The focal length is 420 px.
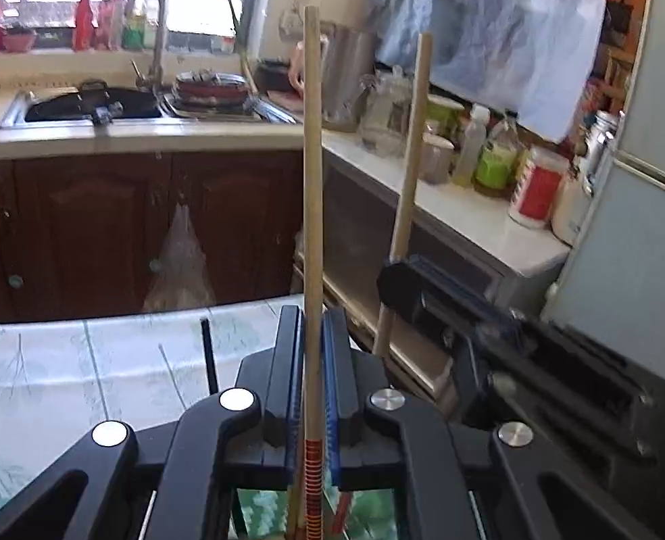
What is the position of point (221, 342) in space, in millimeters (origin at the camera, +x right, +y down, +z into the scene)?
(-143, 97, 524)

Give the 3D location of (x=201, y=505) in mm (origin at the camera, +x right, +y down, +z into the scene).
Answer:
(-20, 39, 57)

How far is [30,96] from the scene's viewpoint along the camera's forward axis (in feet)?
3.025

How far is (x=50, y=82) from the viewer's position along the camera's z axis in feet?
3.166

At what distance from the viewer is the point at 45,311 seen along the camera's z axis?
2.711 ft

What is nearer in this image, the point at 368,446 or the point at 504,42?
the point at 368,446

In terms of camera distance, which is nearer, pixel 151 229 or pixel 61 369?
pixel 61 369

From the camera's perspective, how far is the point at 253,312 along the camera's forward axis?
1.926 ft

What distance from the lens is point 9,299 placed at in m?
0.751

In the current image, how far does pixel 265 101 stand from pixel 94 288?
78.6 cm

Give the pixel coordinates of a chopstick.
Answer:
(312,186)

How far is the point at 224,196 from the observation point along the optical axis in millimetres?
952

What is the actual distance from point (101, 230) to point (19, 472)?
2.114 feet

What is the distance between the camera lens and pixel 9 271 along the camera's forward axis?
72.0 centimetres

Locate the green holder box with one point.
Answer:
(366, 517)

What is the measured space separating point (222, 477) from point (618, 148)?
0.575m

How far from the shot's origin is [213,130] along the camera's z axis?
89.8 cm

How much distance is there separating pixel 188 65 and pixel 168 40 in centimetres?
12.0

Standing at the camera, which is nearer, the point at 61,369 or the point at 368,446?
the point at 368,446
